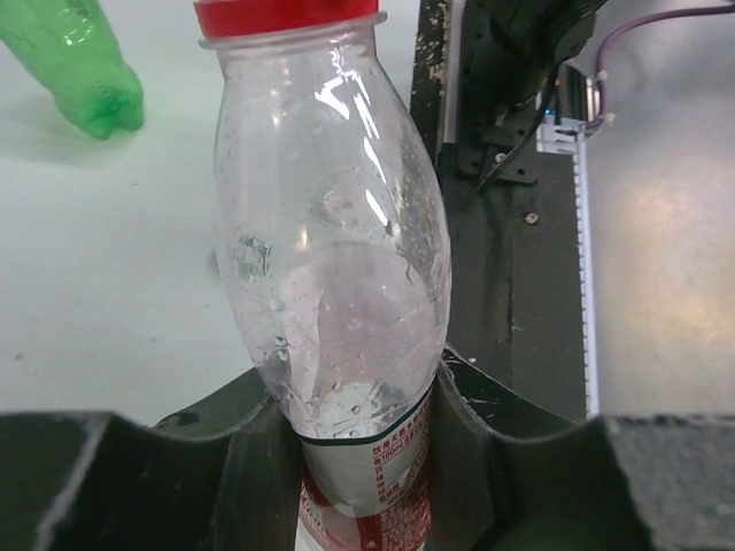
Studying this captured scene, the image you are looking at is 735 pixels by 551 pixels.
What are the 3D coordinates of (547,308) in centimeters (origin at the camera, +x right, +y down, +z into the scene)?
(13.8, 2.3, 35.2)

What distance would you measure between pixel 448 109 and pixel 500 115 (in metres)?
0.05

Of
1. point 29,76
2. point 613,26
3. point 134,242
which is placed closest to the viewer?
point 134,242

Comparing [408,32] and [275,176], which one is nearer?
[275,176]

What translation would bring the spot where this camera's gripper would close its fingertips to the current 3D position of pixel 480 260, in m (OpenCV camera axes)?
(0.089, -0.033, 0.210)

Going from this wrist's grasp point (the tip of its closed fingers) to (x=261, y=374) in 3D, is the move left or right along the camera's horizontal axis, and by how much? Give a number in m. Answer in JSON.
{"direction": "left", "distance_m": 0.021}

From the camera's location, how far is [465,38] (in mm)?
424

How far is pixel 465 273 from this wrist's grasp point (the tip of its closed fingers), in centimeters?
22.1

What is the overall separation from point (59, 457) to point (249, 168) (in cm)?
5.8

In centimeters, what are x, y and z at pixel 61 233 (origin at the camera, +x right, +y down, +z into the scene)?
(-23.2, -3.4, 33.2)

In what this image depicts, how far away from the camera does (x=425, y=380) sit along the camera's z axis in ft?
0.32

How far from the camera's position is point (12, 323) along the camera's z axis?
30.8 cm

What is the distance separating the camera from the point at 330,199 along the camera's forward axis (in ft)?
0.26

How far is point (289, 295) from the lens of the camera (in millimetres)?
83

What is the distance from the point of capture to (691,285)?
376mm

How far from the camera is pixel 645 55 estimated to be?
453 millimetres

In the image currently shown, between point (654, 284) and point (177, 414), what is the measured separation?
15.78 inches

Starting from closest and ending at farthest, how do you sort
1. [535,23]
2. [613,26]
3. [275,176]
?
[275,176]
[535,23]
[613,26]

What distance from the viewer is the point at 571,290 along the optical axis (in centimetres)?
35.9

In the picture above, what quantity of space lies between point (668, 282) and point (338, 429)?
0.38 metres

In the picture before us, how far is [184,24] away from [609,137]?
0.40m

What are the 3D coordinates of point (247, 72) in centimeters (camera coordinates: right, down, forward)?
(-2.2, -3.6, 7.7)

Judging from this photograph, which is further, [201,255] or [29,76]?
[29,76]

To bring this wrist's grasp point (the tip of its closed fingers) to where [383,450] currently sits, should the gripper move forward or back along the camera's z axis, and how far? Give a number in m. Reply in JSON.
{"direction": "back", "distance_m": 0.054}

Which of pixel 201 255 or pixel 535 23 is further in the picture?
pixel 201 255

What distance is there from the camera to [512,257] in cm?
36.2

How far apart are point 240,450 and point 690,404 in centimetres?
39.4
